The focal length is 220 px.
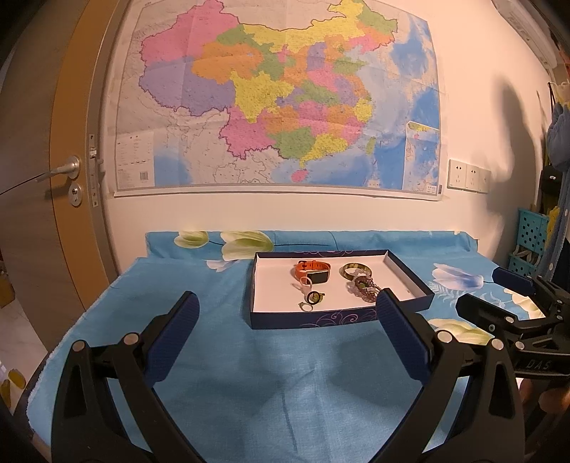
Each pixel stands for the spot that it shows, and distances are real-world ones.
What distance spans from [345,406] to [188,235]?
18.68 inches

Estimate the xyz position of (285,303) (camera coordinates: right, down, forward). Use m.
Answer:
(-0.003, 0.117, 0.332)

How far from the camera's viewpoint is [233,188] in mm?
487

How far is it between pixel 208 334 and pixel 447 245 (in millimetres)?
679

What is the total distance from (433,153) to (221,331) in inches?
25.65

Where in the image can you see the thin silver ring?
[305,306]

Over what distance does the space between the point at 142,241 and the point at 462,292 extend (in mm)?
780

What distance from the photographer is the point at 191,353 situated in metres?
0.220

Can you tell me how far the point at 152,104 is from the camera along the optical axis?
400mm

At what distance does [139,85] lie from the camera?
14.80 inches

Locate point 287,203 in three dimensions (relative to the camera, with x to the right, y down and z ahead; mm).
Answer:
(1, -61, 507)

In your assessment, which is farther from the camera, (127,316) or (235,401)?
(127,316)

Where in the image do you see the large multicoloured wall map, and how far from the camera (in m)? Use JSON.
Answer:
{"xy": [278, 96], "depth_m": 0.425}

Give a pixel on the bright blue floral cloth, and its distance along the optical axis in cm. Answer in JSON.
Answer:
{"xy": [249, 374], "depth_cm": 20.4}

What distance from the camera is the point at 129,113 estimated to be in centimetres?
39.8

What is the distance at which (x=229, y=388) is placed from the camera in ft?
0.595

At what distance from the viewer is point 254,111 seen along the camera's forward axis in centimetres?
43.4

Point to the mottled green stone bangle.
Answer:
(355, 271)

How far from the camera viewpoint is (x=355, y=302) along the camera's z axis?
13.24 inches

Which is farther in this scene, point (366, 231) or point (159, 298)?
point (366, 231)

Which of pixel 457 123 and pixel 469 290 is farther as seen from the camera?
pixel 457 123

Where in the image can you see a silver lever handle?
(68, 167)
